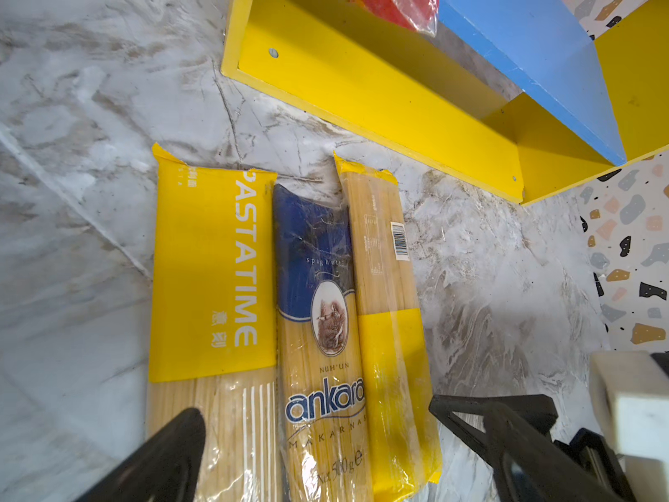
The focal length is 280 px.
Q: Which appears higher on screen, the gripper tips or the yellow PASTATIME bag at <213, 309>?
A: In the image, the yellow PASTATIME bag at <213, 309> appears higher than the gripper tips.
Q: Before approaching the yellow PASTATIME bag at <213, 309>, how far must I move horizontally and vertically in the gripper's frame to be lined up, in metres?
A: You'd move 0.086 metres left and 0.021 metres down.
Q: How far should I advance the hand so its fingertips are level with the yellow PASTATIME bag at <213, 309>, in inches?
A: Still 3.7 inches.
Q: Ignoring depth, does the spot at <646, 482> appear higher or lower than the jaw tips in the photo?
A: The spot at <646, 482> is lower in the photo.
